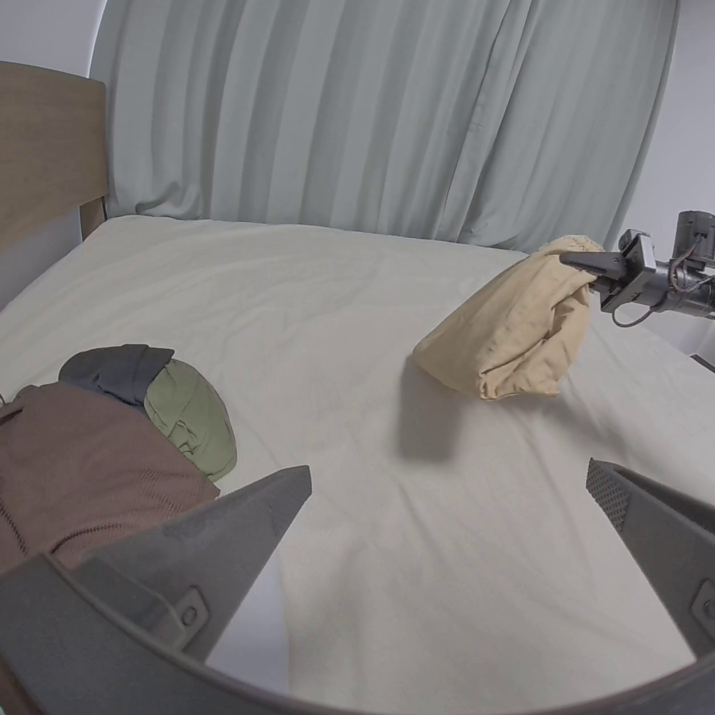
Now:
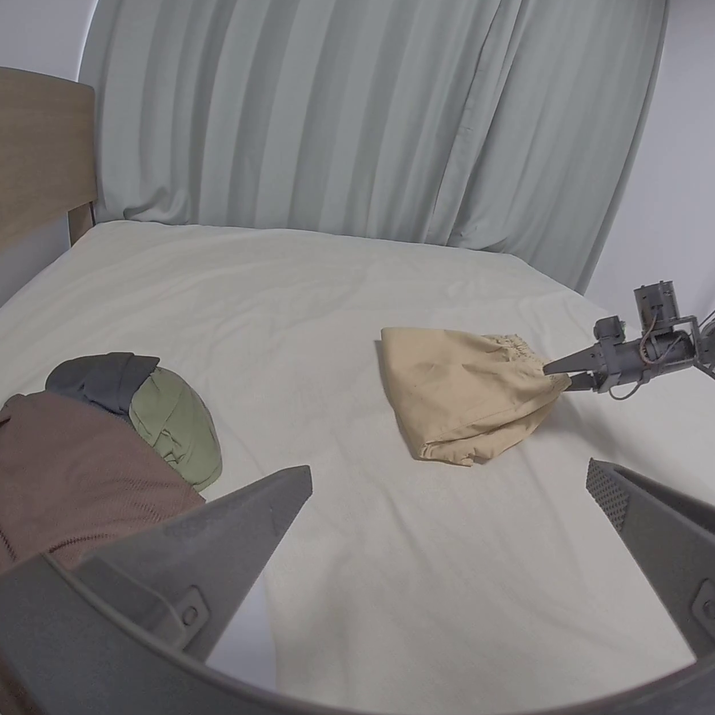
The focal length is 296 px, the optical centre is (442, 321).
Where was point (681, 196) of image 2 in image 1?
[693, 194]
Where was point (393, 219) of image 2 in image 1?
[404, 214]
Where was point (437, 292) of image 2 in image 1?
[448, 288]
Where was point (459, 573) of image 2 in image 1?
[471, 565]
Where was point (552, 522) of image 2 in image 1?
[563, 517]
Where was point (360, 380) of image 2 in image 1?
[373, 374]
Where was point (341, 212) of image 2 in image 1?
[352, 208]
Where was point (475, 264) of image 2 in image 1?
[486, 260]
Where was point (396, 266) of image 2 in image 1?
[408, 262]
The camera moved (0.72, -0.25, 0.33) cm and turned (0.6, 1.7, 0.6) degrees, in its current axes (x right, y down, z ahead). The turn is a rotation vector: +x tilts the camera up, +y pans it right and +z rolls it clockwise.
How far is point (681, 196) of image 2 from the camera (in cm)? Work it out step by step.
Same point in image 1: (693, 194)
Lens distortion: too large to triangulate
Depth ≈ 156.7 cm
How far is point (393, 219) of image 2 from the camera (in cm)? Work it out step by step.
Same point in image 1: (404, 214)
Lens distortion: small
Without the rotation = (404, 214) rotated by (-0.6, -1.7, -0.6) degrees = (394, 217)
Parallax in y = 217 - 219 = -2 px, too small to triangulate
Depth ≈ 129.5 cm
